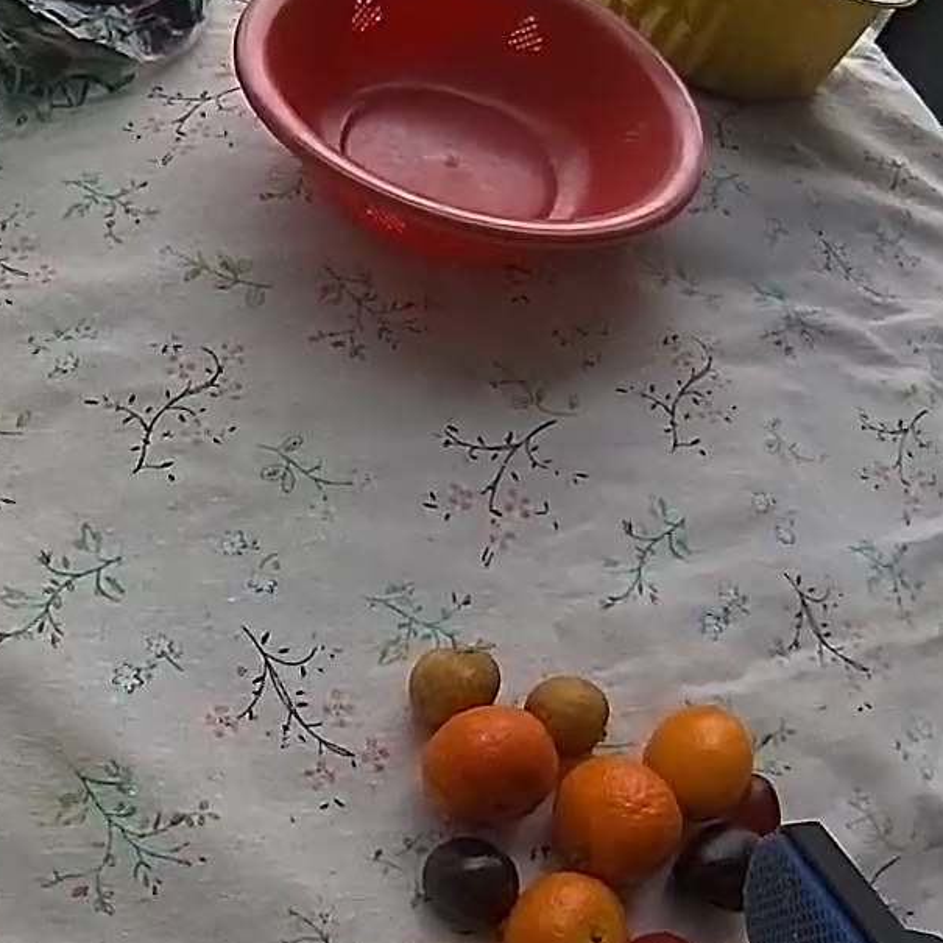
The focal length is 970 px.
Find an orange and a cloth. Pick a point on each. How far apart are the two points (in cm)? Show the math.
Orange: pixel (485, 764), depth ≈ 26.4 cm
Cloth: pixel (44, 490), depth ≈ 31.1 cm
Offset across the image ≈ 16.1 cm
Depth offset = 31.1 − 26.4 = 4.7 cm
Distance = √(offset across the image² + depth offset²) = √(16.1² + 4.7²) = 16.8 cm
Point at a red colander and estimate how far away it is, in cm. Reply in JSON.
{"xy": [459, 102], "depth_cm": 42.4}
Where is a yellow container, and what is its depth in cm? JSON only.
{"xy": [745, 25], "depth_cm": 41.9}
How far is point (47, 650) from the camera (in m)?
0.28
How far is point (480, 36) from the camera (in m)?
0.42
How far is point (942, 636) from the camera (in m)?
0.35
